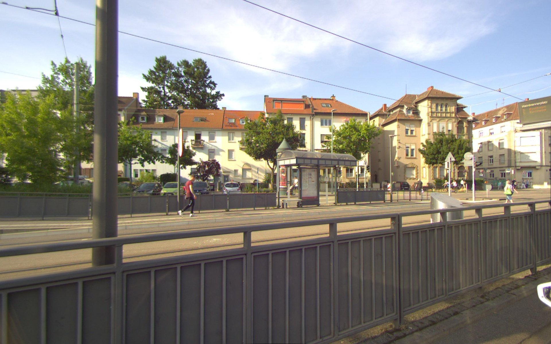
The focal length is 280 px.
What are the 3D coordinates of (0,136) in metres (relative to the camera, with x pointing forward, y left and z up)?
(20.59, 20.21, 2.68)

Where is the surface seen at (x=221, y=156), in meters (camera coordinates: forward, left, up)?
(48.01, 9.47, 2.93)

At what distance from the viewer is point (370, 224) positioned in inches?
387

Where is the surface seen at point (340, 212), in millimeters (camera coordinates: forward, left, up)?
(13220, -2934, -1740)

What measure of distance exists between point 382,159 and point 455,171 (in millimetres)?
13003

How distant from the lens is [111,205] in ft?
37.9

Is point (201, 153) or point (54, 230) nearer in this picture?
point (54, 230)

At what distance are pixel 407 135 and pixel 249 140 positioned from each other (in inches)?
1202

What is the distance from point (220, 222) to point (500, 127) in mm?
76684

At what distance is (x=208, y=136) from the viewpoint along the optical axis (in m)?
48.1

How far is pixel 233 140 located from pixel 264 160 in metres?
6.28

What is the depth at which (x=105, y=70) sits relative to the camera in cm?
146

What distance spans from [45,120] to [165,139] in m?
26.6

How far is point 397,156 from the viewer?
51.5m

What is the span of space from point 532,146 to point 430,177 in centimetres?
2903

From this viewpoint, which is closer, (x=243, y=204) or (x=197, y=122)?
(x=243, y=204)

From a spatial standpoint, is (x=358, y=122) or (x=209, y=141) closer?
(x=358, y=122)

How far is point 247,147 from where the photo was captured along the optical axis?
38.3 meters

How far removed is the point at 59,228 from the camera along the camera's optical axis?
8.34 m

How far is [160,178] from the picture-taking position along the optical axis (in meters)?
41.0

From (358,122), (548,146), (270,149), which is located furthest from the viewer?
(548,146)

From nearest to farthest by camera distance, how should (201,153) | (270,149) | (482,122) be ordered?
(270,149) → (201,153) → (482,122)

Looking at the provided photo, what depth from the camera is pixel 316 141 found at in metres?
49.7
